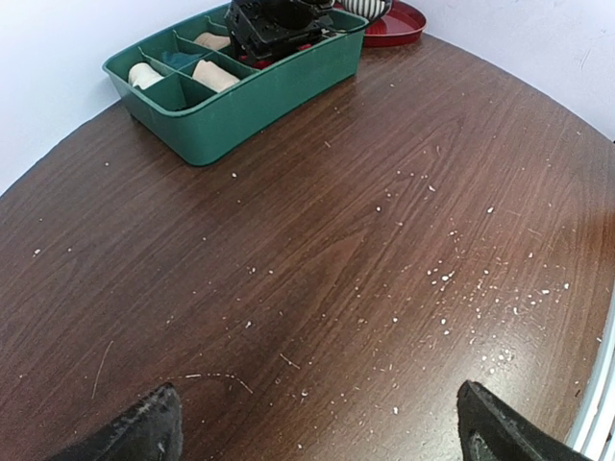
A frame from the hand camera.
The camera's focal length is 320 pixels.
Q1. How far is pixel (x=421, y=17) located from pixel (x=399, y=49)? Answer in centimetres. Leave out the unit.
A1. 16.5

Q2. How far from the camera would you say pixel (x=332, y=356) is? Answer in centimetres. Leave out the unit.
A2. 23.5

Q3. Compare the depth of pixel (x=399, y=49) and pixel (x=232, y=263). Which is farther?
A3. pixel (x=399, y=49)

